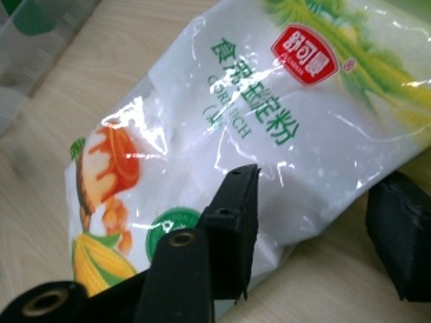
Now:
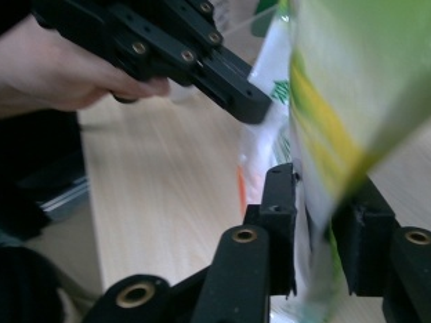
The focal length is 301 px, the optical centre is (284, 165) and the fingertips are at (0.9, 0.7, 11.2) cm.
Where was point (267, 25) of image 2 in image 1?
[38, 16]
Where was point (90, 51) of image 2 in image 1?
out of view
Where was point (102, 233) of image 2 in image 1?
out of view
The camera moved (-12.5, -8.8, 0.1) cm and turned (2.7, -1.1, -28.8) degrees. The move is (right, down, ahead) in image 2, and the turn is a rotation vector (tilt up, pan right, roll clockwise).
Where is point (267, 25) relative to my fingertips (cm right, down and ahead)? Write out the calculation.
Same point in image 1: (38, 16)
Lens distortion: small
With the camera's turn undone = (38, 16) rotated by (-2.7, 1.1, 28.8) degrees = (148, -59)
Shift in x = 148 - 267 = -119 px
Pixels from centre = 148 - 284 = -136 px
Depth = (focal length * move right - pixels from centre * move ahead) / shift = (301 * (-12.5) - (-136) * 0.1) / (-119) = (-3762.5 - (-13.6)) / (-119) = -3748.9 / (-119) = 31.5 cm
Right of the camera = (x - centre x) * depth / focal length = (267 - 284) * 31.5 / 301 = -1.8 cm
Down from the camera = (y - centre y) * depth / focal length = (25 - 165) * 31.5 / 301 = -14.7 cm
From the fingertips = (right, down, depth) - fingertips = (-1.8, -14.7, 31.5) - (0.9, 0.7, 11.2) = (-2.7, -15.4, 20.3) cm
Would the fingertips close on that exact spot? no
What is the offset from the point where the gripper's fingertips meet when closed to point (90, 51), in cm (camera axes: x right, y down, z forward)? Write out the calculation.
Same point in image 1: out of view, so can't triangulate
Depth by eye ≈ 15.9 cm
Right of the camera = (x - centre x) * depth / focal length = (90 - 284) * 15.9 / 301 = -10.2 cm
Down from the camera = (y - centre y) * depth / focal length = (51 - 165) * 15.9 / 301 = -6.0 cm
From the fingertips = (right, down, depth) - fingertips = (-10.2, -6.0, 15.9) - (0.9, 0.7, 11.2) = (-11.1, -6.7, 4.7) cm
Would the fingertips close on that exact spot? no
